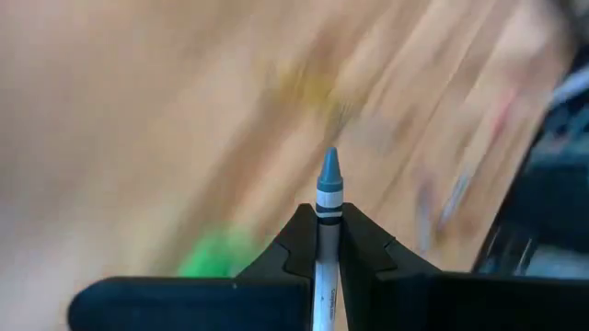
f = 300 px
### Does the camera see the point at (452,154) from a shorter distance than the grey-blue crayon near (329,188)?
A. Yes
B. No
B. No

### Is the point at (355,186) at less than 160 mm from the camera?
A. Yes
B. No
B. No

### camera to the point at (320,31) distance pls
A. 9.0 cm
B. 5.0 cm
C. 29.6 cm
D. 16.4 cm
C. 29.6 cm

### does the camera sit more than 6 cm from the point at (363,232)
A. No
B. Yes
B. Yes

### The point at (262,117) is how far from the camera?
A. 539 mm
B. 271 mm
B. 271 mm

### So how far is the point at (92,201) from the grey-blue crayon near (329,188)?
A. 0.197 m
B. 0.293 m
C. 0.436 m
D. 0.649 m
A. 0.197 m

